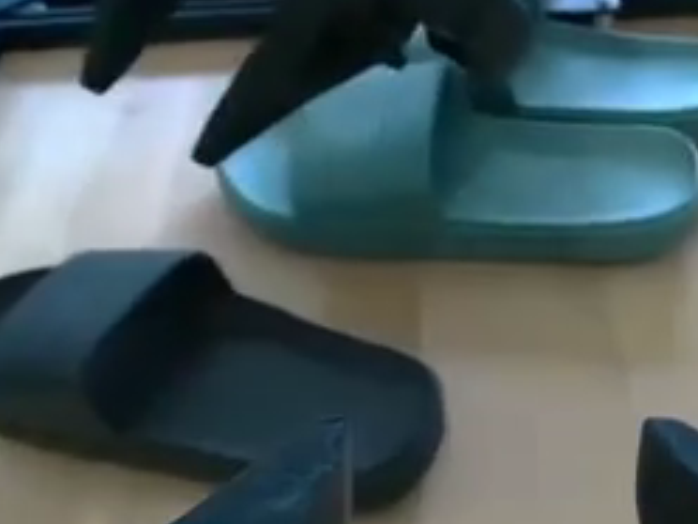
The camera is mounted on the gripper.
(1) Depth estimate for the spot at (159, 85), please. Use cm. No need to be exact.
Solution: 61 cm
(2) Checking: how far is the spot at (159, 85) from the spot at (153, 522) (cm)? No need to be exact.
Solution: 33 cm
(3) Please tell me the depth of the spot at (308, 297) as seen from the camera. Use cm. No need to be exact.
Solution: 46 cm
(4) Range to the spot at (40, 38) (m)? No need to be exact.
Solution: 0.66 m
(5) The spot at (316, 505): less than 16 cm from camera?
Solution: yes
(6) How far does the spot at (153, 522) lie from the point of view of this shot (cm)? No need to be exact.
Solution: 37 cm
